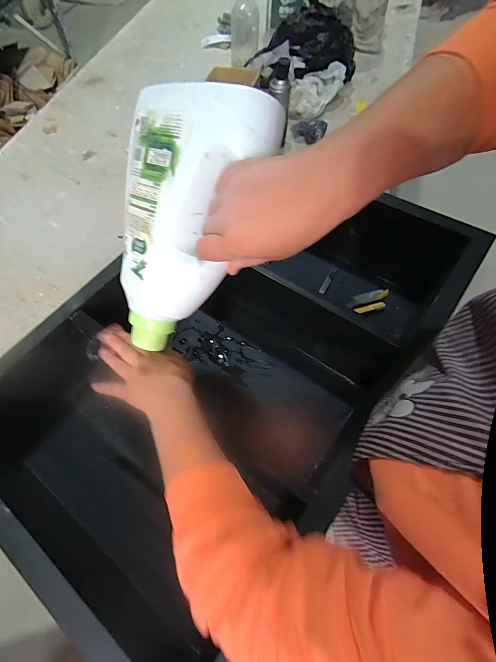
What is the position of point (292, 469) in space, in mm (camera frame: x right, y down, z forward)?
(73, 243, 551)

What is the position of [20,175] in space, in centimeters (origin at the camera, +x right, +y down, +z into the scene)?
(-69.8, -46.7, 94.4)

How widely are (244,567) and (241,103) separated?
37.5 centimetres

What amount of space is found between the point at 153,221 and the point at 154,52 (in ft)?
4.540

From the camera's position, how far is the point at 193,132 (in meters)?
0.301

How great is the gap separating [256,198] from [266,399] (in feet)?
1.401

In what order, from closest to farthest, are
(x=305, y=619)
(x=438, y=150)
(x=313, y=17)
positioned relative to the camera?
1. (x=305, y=619)
2. (x=438, y=150)
3. (x=313, y=17)

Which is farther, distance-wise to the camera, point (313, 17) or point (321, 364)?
point (313, 17)

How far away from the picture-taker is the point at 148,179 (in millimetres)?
335

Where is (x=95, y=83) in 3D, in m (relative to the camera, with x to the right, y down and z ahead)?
(-0.585, -0.923, 1.231)

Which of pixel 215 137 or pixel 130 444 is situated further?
pixel 130 444

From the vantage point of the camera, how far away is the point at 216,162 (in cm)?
30.3

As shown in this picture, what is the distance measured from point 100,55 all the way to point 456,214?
1.349 metres

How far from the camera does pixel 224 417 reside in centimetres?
60.4

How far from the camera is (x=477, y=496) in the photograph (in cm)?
20.4

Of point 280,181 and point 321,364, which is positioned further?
point 321,364

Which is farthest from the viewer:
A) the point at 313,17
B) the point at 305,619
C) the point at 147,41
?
the point at 147,41

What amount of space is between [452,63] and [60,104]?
130.2 cm

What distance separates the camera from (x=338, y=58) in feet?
3.708

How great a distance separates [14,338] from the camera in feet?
2.154

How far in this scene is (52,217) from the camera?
863 mm

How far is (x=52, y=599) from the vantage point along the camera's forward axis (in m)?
0.308

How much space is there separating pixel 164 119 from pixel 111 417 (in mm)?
500
